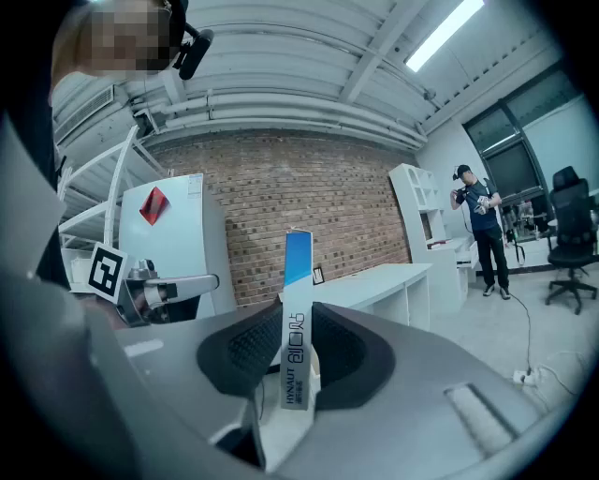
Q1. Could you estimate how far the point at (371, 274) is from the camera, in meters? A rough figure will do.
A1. 1.22 m

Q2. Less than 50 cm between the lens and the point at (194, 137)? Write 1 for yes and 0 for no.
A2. 0

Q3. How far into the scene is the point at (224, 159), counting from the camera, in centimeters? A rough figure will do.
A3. 126 cm

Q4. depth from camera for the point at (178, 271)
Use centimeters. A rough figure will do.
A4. 50 cm

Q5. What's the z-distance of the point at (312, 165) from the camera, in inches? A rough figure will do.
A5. 59 in

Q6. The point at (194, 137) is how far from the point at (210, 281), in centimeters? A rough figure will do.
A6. 190 cm

